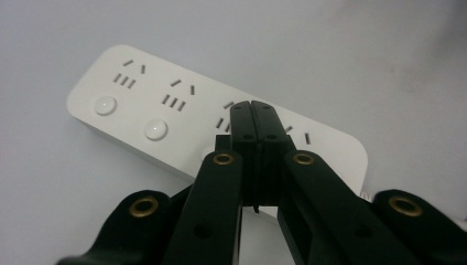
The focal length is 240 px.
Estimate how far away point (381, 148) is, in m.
0.179
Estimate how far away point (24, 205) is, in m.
0.173
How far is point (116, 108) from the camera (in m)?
0.166
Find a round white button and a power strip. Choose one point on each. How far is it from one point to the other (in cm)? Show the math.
Round white button: pixel (156, 127), depth ≈ 15.9 cm
Power strip: pixel (154, 105), depth ≈ 16.6 cm
Offset across the image ≈ 1.6 cm
Depth offset = 16.6 - 15.9 = 0.7 cm
Straight-line distance = √(offset across the image² + depth offset²) = √(1.6² + 0.7²) = 1.7 cm
